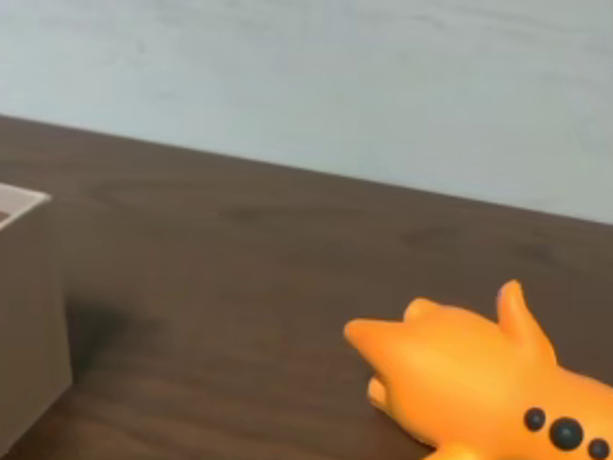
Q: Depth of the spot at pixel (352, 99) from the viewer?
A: about 59.9cm
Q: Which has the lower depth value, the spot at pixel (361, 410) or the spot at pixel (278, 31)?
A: the spot at pixel (361, 410)
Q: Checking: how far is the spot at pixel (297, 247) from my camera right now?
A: about 50.7cm
